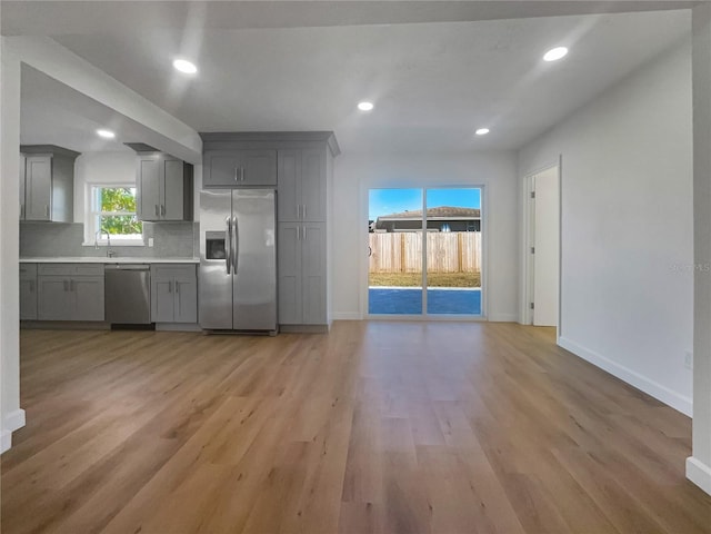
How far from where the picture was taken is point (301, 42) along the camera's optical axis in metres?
2.40

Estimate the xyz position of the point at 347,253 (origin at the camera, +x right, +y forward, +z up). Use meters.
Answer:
(-0.13, 5.34, 0.21)

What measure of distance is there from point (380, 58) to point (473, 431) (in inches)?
102

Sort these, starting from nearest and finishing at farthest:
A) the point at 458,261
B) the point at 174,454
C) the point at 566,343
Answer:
the point at 174,454 → the point at 566,343 → the point at 458,261

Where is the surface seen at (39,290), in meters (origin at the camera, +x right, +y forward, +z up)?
(-4.15, 4.64, -0.31)

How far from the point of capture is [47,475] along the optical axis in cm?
163

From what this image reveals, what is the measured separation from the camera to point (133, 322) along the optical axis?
4.62 meters

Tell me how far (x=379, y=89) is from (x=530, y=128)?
2128 millimetres

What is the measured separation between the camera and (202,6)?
1.52 metres

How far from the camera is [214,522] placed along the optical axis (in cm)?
133

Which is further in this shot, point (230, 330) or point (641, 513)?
point (230, 330)

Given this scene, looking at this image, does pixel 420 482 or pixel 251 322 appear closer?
pixel 420 482

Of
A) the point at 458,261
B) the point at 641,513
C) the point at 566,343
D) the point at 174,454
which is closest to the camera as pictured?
the point at 641,513

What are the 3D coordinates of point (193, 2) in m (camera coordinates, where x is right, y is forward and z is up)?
(-0.69, 1.51, 1.12)

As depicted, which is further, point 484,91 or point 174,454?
point 484,91

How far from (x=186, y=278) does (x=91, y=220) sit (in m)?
2.16

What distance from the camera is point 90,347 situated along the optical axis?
384cm

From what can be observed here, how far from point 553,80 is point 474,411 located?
2.71 m

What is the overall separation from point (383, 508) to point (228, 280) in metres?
3.59

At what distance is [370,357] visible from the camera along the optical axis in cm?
348

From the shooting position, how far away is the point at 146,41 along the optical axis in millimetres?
2385

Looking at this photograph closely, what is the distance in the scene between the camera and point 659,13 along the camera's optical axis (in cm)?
210

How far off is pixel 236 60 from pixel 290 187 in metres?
1.98
